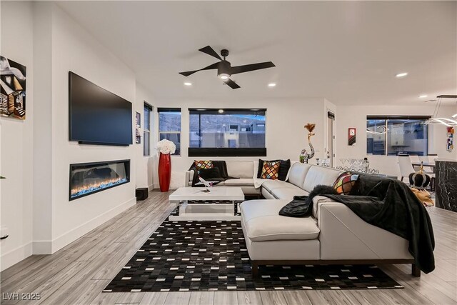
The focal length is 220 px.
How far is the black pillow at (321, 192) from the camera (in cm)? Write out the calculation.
Opposite edges: (307, 197), (336, 189)
True span ≈ 29.5 cm
Apparent span = sqrt((336 - 307)^2 + (197 - 189)^2) = 30 px
Distance = focal length * true span / apparent span = 220 * 29.5 / 30 = 216.3 cm
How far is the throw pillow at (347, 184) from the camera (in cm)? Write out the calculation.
Opposite edges: (351, 172), (338, 193)
True span ≈ 26.9 cm
Apparent span = sqrt((351 - 338)^2 + (193 - 172)^2) = 25 px
Distance = focal length * true span / apparent span = 220 * 26.9 / 25 = 236.7 cm
